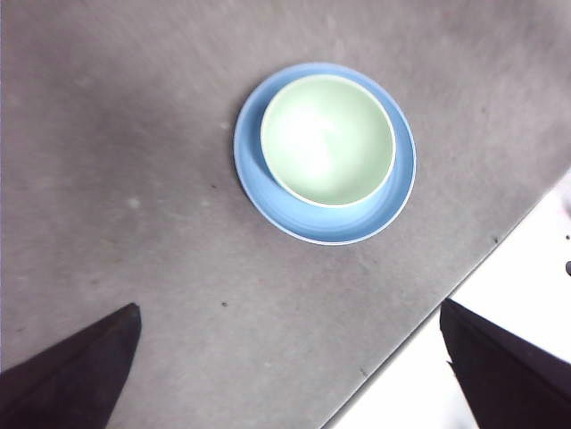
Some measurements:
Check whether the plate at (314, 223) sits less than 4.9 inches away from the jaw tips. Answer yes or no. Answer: No.
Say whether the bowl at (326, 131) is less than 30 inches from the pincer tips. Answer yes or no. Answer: Yes.
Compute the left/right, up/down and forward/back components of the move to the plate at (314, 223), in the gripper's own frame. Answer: 0.9 inches to the right, then 3.5 inches down, then 11.7 inches forward.
